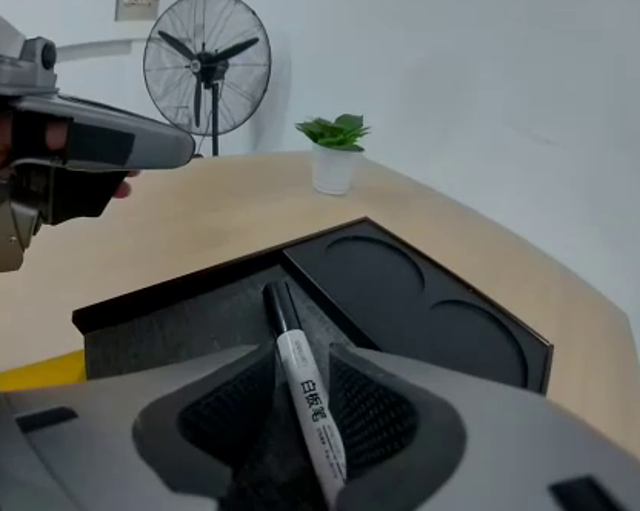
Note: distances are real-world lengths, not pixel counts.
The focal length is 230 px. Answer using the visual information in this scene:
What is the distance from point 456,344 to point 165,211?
393 millimetres

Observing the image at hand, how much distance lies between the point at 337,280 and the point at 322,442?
9.5 cm

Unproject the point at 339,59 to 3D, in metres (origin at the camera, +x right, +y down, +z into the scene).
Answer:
(0.080, -0.712, 0.677)

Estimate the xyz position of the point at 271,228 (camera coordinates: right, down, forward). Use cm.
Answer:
(-7.0, -3.8, 32.8)

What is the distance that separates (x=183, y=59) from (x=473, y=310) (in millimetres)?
1455

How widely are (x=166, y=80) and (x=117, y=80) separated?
1.565m

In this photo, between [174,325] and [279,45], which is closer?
[174,325]

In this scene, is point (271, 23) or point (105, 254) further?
point (271, 23)

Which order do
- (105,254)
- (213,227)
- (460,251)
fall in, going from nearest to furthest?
(105,254) < (213,227) < (460,251)

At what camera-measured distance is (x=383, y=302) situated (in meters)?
0.150

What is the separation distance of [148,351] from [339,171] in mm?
392

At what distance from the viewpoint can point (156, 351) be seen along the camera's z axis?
4.26 inches

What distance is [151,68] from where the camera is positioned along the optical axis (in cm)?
81.0

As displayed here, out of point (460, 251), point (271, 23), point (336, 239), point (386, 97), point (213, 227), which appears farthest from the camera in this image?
point (271, 23)

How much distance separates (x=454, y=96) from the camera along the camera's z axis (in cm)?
47.4

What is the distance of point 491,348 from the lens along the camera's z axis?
0.132 metres

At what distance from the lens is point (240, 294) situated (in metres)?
0.150

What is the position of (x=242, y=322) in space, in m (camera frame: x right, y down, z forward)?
(-0.047, 0.041, 0.136)

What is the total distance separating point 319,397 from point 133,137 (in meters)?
0.162

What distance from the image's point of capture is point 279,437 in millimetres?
107

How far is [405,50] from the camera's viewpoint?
50.5cm

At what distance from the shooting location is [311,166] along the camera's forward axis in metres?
0.581

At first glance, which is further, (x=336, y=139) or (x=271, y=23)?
(x=271, y=23)
